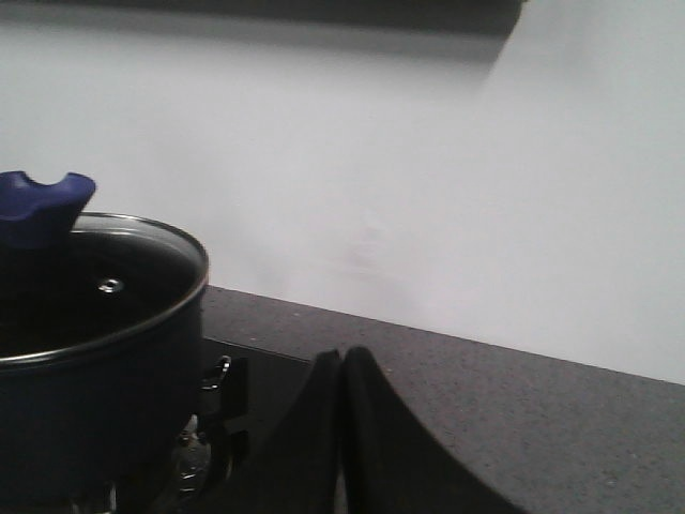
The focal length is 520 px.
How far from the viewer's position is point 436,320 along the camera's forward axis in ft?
1.79

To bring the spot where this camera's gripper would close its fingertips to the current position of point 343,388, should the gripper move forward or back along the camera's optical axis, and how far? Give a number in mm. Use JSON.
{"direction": "back", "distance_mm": 24}

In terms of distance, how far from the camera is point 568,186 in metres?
0.47

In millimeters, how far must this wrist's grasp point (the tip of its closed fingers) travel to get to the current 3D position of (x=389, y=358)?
382

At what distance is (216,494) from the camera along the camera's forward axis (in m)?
0.06

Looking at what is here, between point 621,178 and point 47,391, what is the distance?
0.45 m

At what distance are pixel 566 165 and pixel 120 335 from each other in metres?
0.39

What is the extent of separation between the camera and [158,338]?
0.839ft

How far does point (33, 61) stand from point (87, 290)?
0.42m

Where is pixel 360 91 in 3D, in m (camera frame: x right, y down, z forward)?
(0.012, -0.141, 0.480)

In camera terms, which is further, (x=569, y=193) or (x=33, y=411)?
(x=569, y=193)

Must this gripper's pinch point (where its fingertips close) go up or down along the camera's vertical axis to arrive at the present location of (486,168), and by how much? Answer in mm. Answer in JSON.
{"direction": "up", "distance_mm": 102}

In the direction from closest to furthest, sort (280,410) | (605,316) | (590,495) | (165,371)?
(165,371)
(590,495)
(280,410)
(605,316)

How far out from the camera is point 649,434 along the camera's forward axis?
416 mm

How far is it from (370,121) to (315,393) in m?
0.42

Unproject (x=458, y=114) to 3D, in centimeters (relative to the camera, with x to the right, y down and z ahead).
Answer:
(9.9, -11.7, 46.6)

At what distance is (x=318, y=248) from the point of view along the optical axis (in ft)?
1.81

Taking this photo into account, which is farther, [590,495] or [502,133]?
[502,133]

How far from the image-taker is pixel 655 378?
0.48m

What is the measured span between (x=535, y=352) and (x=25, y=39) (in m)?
0.62

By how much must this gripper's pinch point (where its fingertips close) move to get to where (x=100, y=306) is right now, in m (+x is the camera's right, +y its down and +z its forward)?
(-0.117, -0.003, 0.133)

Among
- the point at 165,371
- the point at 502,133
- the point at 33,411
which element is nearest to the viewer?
the point at 33,411

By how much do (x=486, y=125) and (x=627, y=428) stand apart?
27.4 cm

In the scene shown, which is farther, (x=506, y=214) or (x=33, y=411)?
(x=506, y=214)

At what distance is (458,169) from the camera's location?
483mm

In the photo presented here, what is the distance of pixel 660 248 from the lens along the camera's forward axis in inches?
18.39

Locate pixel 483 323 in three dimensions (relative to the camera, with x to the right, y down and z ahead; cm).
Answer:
(13.8, 7.9, 53.2)
